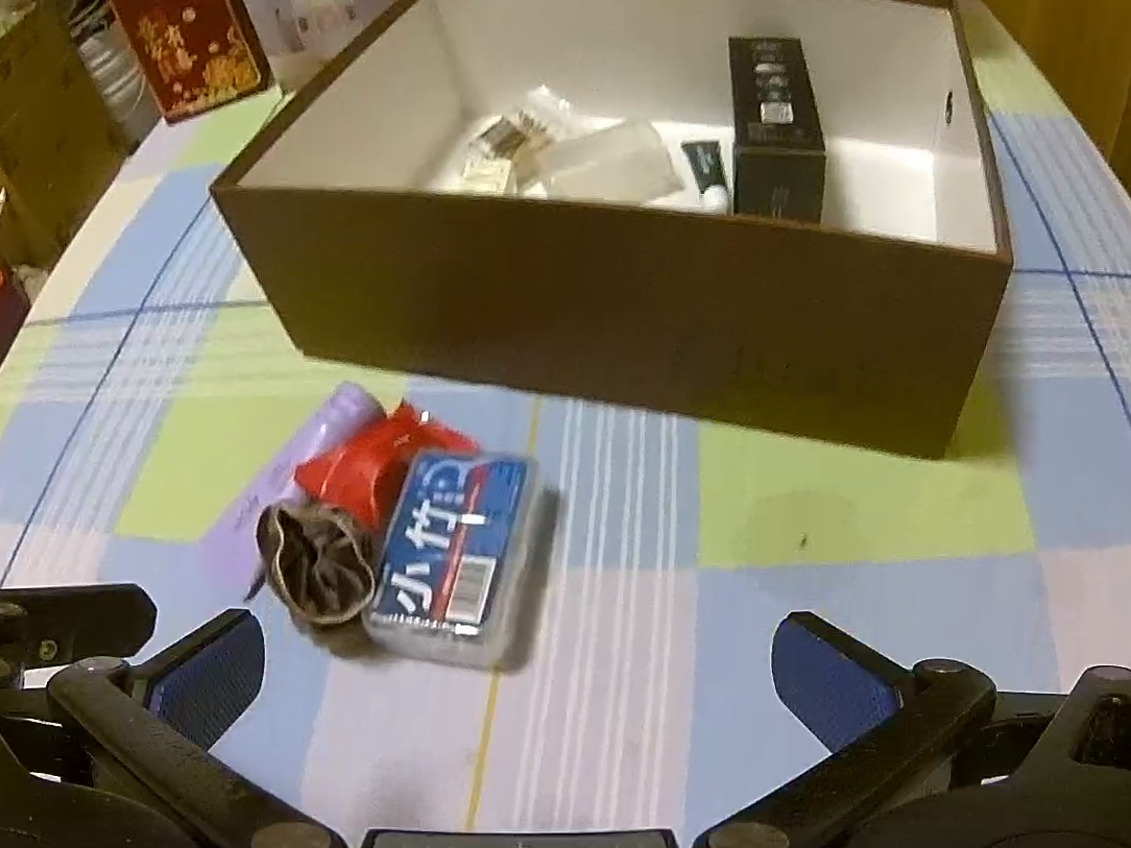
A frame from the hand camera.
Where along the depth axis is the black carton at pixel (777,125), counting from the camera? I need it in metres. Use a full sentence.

The black carton at pixel (777,125) sits 0.34 m from the camera.

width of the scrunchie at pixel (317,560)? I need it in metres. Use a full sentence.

To grasp the scrunchie at pixel (317,560), the gripper must open about 0.04 m.

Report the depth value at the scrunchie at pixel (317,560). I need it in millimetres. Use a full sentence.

The scrunchie at pixel (317,560) is at a depth of 291 mm.

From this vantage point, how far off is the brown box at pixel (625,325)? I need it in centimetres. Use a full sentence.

Along the camera's viewing axis, the brown box at pixel (625,325) is 31 cm out.

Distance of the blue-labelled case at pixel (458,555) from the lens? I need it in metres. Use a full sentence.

The blue-labelled case at pixel (458,555) has a depth from the camera of 0.29 m.

